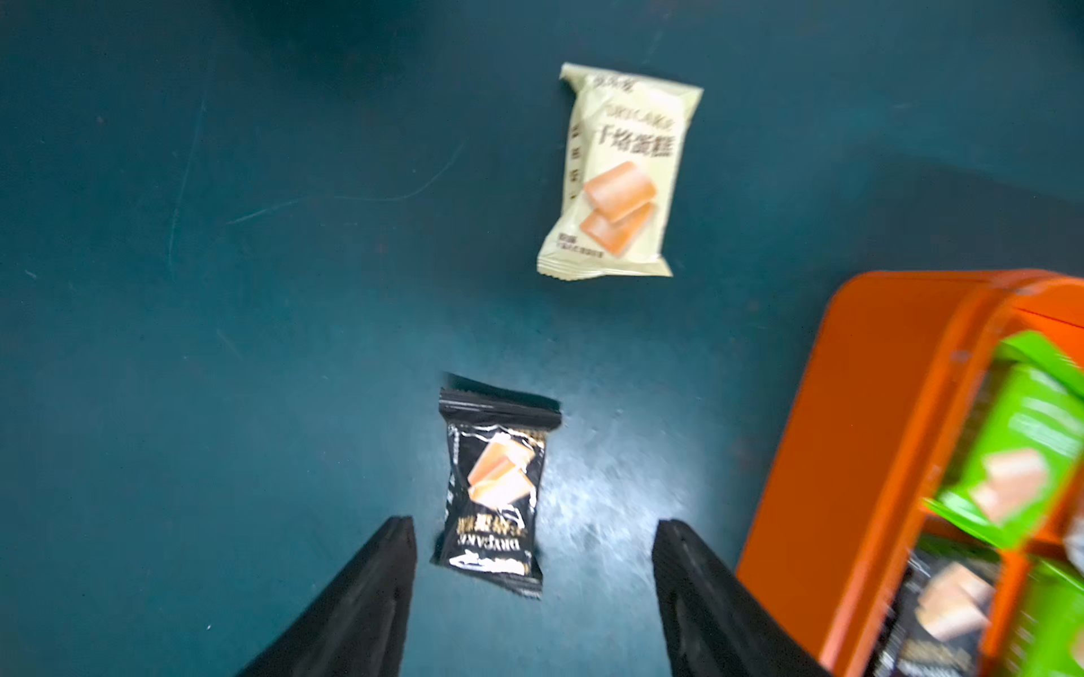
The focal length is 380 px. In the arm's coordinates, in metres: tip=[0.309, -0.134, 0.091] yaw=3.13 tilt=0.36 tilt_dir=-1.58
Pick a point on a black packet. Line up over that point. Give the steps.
Black packet: pixel (495, 487)
Going straight down, the gripper lands at: (537, 441)
Gap right in the picture ≈ -0.017 m
Gap up in the picture ≈ -0.019 m
Picture right, in the arm's axes = (cos(yaw), sin(yaw)) = (cos(3.13), sin(3.13)) = (-1.000, 0.012)
Picture up, in the arm's axes = (-sin(yaw), cos(yaw)) = (-0.012, -1.000)
Move = gap right · picture right + gap up · picture up = -0.017 · (-1.000, 0.012) + (-0.019) · (-0.012, -1.000) = (0.017, 0.019) m
Target = tip + move = (0.309, -0.134) + (0.017, 0.019) = (0.326, -0.115) m
Distance to move = √(0.017² + 0.019²) = 0.025 m
Lined up already (within 0.02 m)? 0.025 ≥ 0.02, so no
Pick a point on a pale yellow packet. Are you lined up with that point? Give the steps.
Pale yellow packet: pixel (616, 175)
Going straight down, the gripper lands at: (537, 441)
Gap right in the picture ≈ 0.030 m
Gap up in the picture ≈ 0.098 m
Picture right, in the arm's axes = (cos(yaw), sin(yaw)) = (cos(3.13), sin(3.13)) = (-1.000, 0.012)
Picture up, in the arm's axes = (-sin(yaw), cos(yaw)) = (-0.012, -1.000)
Move = gap right · picture right + gap up · picture up = 0.030 · (-1.000, 0.012) + 0.098 · (-0.012, -1.000) = (-0.031, -0.098) m
Target = tip + move = (0.309, -0.134) + (-0.031, -0.098) = (0.278, -0.232) m
Distance to move = √((-0.031)² + (-0.098)²) = 0.103 m
Lined up (within 0.02 m)? 0.103 ≥ 0.02, so no
